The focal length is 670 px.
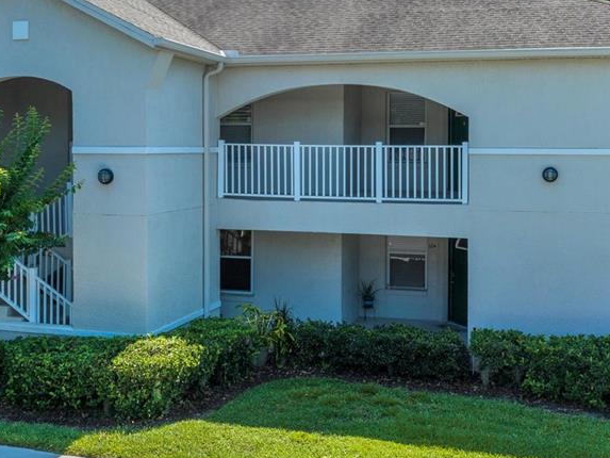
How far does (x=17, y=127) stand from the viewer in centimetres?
1023

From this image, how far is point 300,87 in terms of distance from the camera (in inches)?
471

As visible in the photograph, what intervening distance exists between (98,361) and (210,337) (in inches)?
66.6

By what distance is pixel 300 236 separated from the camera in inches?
516

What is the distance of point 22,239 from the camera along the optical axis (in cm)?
930

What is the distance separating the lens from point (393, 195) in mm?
12167

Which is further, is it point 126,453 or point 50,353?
point 50,353

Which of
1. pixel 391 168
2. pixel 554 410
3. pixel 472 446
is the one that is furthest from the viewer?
pixel 391 168

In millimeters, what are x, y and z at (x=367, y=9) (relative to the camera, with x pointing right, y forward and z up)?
(1228, 12685, 4298)

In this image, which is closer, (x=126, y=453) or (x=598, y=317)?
(x=126, y=453)

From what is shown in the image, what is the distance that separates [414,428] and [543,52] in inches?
240

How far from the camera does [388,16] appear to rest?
1223 centimetres

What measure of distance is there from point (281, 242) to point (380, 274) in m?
2.27

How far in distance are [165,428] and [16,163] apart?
4.26 m

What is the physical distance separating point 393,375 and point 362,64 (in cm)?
523

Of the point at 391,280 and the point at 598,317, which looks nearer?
the point at 598,317

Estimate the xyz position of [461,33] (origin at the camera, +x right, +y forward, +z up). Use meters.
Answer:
(2.71, 11.17, 3.38)

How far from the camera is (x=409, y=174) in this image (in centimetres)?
1258

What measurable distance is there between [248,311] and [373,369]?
2.26m

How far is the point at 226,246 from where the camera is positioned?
536 inches

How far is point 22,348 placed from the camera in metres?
10.3

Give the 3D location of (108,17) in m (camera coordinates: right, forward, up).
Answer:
(-3.04, 10.26, 3.27)

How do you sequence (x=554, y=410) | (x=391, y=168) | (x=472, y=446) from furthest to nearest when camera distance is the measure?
(x=391, y=168) > (x=554, y=410) > (x=472, y=446)
